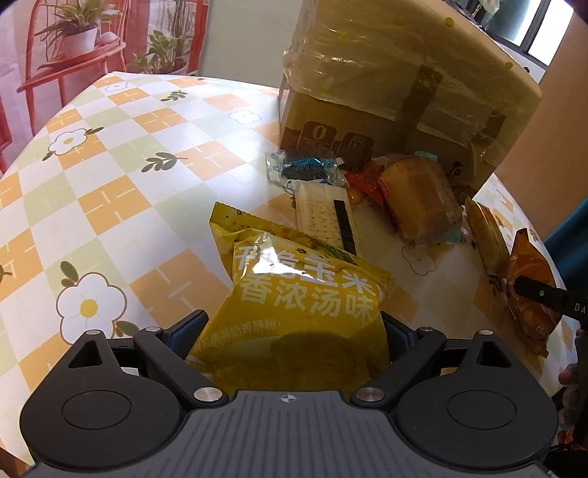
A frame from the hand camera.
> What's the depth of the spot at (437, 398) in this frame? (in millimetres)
53mm
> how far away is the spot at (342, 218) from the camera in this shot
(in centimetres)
22.6cm
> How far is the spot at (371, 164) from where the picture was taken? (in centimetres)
26.3cm
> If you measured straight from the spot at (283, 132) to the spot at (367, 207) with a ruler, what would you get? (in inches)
4.4in
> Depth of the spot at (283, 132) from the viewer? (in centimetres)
26.1cm
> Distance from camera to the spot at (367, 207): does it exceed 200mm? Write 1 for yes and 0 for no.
1
